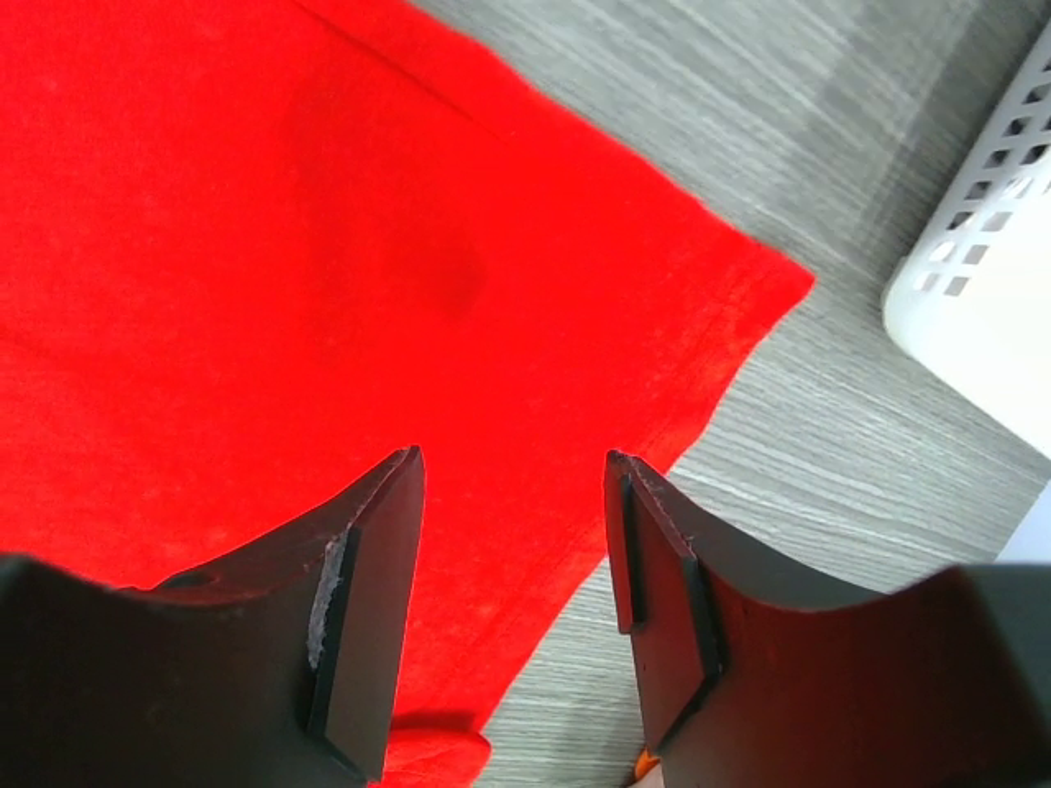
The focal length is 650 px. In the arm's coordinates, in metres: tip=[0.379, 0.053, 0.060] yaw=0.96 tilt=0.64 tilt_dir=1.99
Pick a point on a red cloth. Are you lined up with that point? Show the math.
Red cloth: at (312, 245)
Going straight down, the gripper lands at: (463, 406)
Error right in the picture: about -0.038 m
Error up in the picture: about 0.049 m
Picture right, in the arm's axes = (cos(yaw), sin(yaw)) = (cos(0.96), sin(0.96)) = (0.574, 0.819)
Picture up, in the arm's axes = (-sin(yaw), cos(yaw)) = (-0.819, 0.574)
Move = error right * picture right + error up * picture up = -0.038 * (0.574, 0.819) + 0.049 * (-0.819, 0.574) = (-0.062, -0.003) m
Goal = tip + move = (0.379, 0.053) + (-0.062, -0.003) = (0.317, 0.050) m
Distance to move = sqrt((-0.062)^2 + (-0.003)^2) = 0.062 m
Lined up (within 0.02 m)? 0.062 >= 0.02, so no
